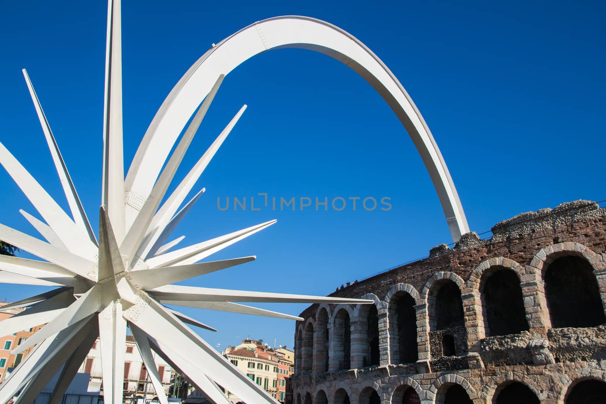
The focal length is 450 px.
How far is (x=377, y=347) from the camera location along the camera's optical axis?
74.9ft

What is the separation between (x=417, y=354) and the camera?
2077 centimetres

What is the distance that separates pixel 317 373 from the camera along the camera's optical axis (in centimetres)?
2522

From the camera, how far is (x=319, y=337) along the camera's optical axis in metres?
26.5

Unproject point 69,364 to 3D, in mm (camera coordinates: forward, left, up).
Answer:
(7715, 3970, -2760)

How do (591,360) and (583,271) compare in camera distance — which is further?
(583,271)

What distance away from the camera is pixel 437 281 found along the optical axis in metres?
18.9

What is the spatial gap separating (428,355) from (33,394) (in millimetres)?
14533

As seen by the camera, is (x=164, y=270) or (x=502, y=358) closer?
(x=164, y=270)

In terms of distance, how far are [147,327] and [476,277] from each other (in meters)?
14.1

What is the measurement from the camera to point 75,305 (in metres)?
6.21

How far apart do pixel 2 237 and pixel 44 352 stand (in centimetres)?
175

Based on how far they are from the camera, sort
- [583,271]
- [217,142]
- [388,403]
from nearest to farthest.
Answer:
[217,142] < [583,271] < [388,403]

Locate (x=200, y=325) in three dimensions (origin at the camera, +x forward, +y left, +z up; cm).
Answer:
(879, 198, -240)

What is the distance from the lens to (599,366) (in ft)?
43.0

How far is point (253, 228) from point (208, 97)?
2.56 meters

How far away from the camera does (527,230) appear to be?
53.9ft

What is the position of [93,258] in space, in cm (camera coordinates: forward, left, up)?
(702, 325, -87)

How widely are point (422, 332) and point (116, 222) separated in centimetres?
1468

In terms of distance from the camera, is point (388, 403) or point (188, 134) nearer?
point (188, 134)

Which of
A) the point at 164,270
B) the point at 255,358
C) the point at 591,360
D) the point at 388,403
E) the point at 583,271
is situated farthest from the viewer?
the point at 255,358

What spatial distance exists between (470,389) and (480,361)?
1.02m

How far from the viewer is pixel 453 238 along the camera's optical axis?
926 inches
